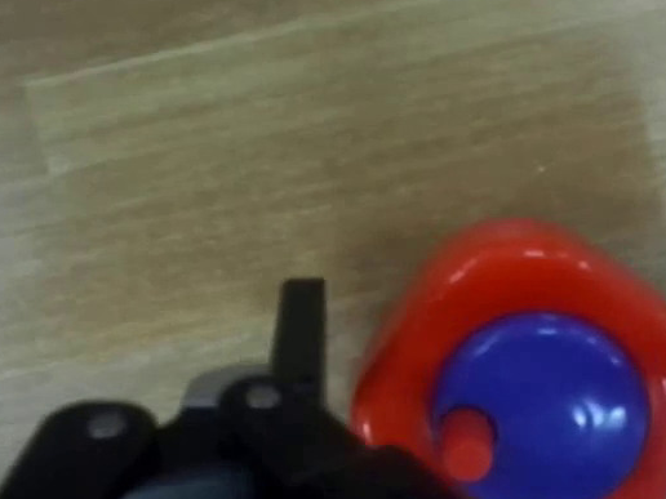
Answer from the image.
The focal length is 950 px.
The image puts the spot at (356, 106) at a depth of 6.9 in.
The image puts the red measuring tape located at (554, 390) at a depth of 5.9 in.
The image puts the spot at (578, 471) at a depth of 6.0 in.
